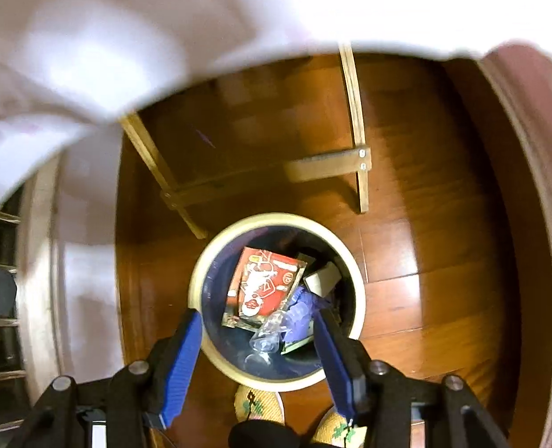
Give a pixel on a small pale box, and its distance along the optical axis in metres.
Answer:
[321,278], 0.437 metres

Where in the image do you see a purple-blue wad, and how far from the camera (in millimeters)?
(303, 311), 451 millimeters

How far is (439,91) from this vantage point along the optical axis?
23.21 inches

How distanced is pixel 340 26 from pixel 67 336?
24.73 inches

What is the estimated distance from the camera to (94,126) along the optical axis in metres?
0.119

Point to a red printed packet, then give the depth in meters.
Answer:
(266, 288), 0.443 meters

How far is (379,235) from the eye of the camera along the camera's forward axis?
560 millimetres

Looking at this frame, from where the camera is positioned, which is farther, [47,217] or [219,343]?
[47,217]

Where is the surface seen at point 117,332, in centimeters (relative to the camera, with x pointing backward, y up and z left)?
(-55.5, -26.7, 39.4)

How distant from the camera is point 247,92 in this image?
728mm

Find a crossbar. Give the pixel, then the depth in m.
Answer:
[358,138], 0.435 m

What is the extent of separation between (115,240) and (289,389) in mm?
570

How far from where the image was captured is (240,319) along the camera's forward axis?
437mm

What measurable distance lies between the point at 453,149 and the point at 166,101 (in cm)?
87.1

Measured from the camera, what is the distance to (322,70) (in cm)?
68.9

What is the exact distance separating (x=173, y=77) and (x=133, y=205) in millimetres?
705

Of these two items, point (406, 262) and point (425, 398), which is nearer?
point (425, 398)

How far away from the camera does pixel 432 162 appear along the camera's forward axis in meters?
0.560

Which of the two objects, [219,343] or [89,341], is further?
[89,341]

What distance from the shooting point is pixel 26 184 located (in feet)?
1.324

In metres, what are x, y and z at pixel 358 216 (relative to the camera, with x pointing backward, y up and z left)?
(-0.578, 0.018, -0.180)

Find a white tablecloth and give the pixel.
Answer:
(101, 5)
